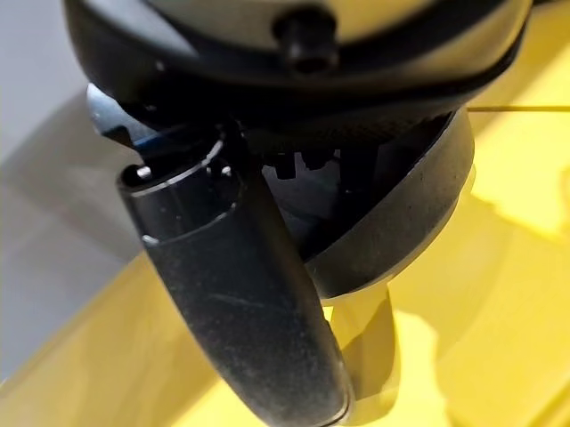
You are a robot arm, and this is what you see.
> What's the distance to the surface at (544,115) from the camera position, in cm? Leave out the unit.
12.4
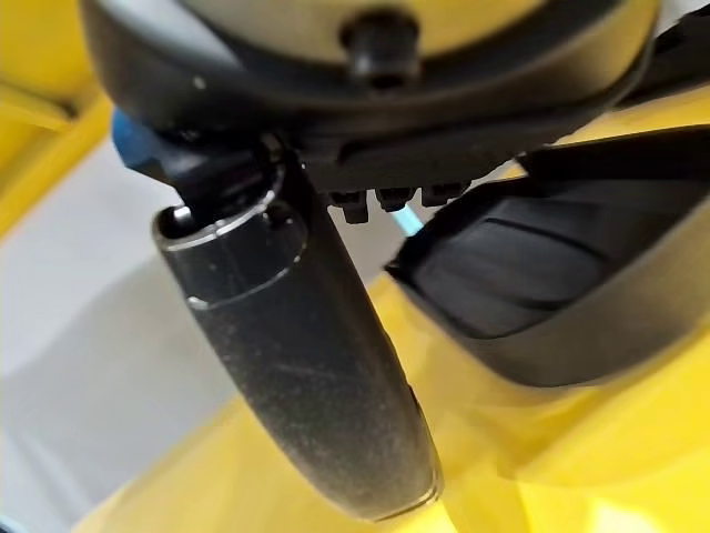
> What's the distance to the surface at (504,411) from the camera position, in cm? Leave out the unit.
13.0
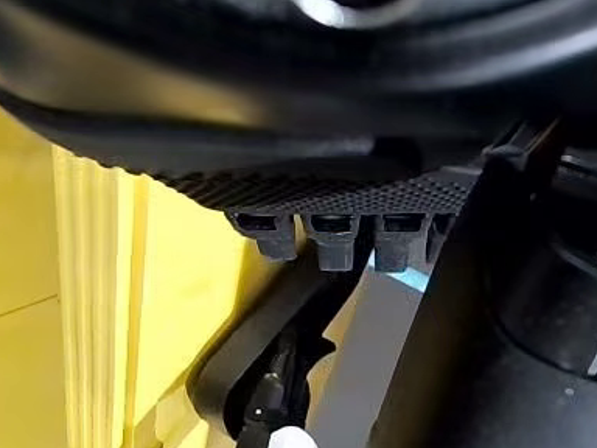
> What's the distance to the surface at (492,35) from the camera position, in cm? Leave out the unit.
4.3
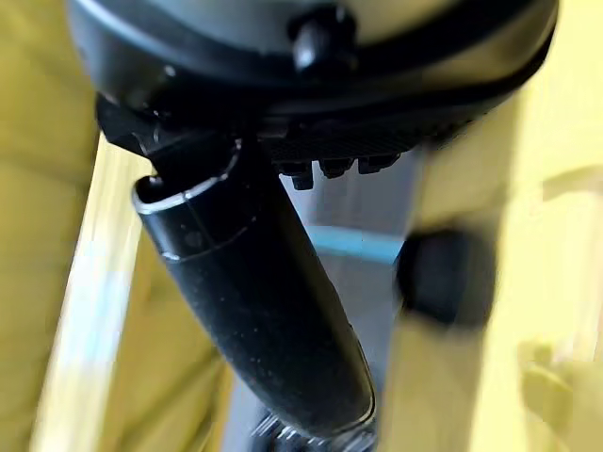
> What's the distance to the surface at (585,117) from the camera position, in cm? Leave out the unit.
21.3
